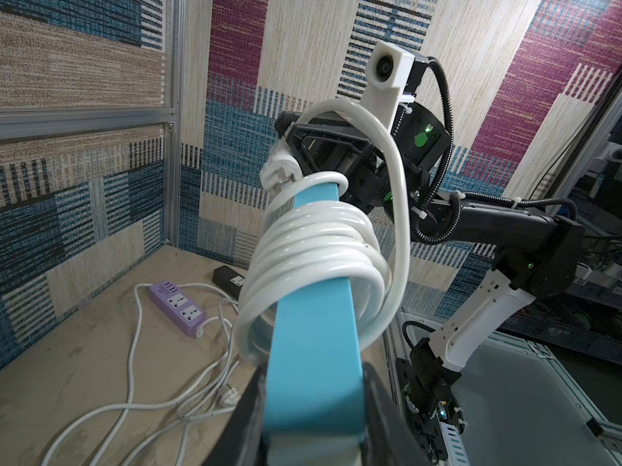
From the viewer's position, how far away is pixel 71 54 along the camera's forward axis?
433 millimetres

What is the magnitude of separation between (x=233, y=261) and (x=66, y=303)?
41.5 centimetres

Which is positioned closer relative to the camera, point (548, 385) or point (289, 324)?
point (289, 324)

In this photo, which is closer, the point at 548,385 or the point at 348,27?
the point at 348,27

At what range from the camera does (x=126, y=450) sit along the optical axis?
404mm

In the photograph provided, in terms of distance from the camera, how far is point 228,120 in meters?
0.702

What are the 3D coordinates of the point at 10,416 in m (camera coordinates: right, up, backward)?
(-0.447, -0.257, -0.403)

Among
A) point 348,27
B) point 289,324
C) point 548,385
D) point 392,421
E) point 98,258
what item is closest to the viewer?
point 392,421

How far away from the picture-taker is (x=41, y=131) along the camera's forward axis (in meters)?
0.398

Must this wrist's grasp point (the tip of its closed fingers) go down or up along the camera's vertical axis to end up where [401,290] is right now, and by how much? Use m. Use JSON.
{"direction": "up", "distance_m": 0.020}

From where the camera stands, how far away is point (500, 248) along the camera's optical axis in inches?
18.14

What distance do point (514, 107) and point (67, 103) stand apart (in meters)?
0.931

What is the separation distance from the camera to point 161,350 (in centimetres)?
54.4

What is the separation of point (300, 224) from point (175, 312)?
22.68 inches

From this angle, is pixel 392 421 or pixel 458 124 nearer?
pixel 392 421

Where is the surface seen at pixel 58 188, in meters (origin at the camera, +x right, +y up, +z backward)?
(-0.467, 0.078, -0.491)

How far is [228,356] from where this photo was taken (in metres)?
0.527

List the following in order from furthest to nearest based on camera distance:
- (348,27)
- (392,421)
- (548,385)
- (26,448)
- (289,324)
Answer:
(548,385), (348,27), (26,448), (289,324), (392,421)

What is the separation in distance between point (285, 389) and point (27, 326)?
677 millimetres

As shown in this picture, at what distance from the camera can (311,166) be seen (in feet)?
0.750

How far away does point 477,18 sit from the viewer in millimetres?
549

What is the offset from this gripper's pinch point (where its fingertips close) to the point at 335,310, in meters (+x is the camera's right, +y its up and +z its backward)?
(0.007, 0.021, -0.002)

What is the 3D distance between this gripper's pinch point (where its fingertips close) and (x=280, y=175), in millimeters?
159

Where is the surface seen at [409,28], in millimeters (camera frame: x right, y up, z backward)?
(220, 429, -569)

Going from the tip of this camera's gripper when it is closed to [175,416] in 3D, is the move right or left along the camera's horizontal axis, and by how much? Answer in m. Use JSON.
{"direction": "left", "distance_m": 0.232}

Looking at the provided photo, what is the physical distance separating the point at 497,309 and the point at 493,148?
16.38 inches

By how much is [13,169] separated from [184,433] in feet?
1.548
